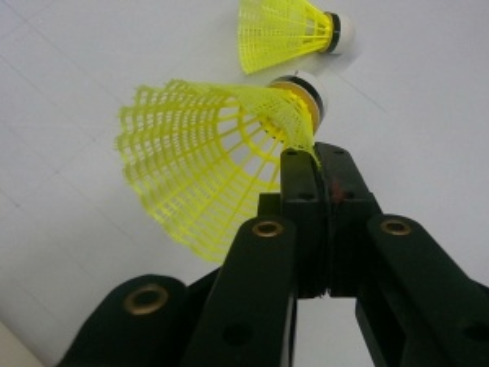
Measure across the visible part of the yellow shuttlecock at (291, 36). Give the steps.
Actual size ≈ 8.2 cm
Edges: (238, 36), (352, 36)
Apparent size = 352 - 238 = 114 px
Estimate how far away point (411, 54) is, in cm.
27.1
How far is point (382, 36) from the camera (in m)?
0.274
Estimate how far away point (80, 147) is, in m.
0.231
